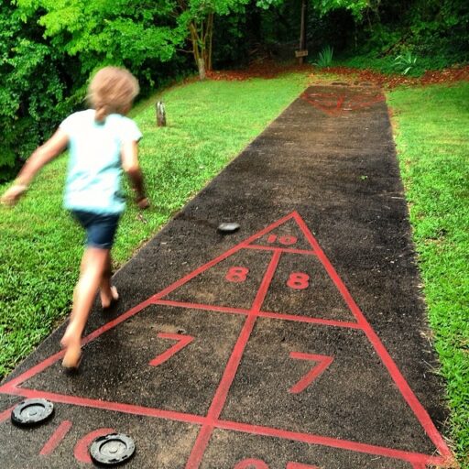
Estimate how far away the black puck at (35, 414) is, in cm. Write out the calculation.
Edge pixels: (10, 416), (54, 407)
Actual size ≈ 25.5 cm
Apparent size = sqrt((54 - 10)^2 + (416 - 407)^2) = 45 px
Focal length ≈ 490 px
Distance from the camera = focal length * actual size / apparent size = 490 * 25.5 / 45 = 277.7 cm
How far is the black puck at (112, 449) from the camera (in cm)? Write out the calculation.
Edge pixels: (89, 450), (135, 449)
Actual size ≈ 24.3 cm
Apparent size = sqrt((135 - 89)^2 + (450 - 449)^2) = 46 px
Distance from the camera = focal length * actual size / apparent size = 490 * 24.3 / 46 = 258.8 cm
